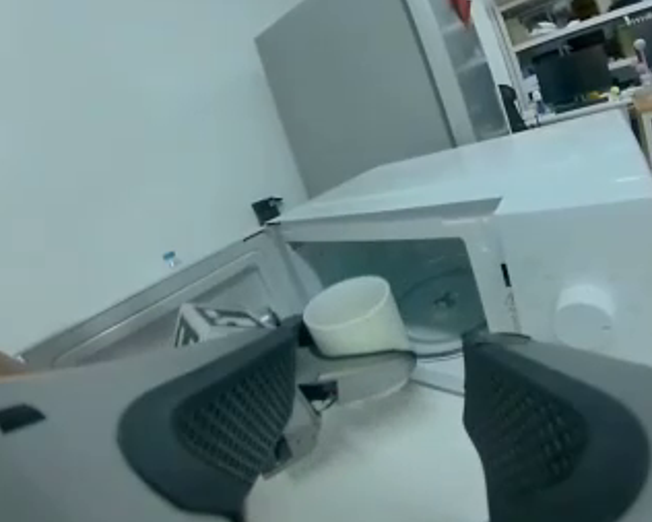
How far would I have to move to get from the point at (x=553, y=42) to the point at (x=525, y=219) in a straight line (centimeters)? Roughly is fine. My estimate is 336 centimeters.
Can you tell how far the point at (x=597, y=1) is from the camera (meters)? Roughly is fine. Roughly 1.49 meters.
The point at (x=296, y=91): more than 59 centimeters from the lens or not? yes
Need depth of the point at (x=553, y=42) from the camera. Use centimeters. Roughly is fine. Around 198 centimeters.
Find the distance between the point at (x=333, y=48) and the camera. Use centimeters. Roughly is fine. Estimated at 65 centimeters.
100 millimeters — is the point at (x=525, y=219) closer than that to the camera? no
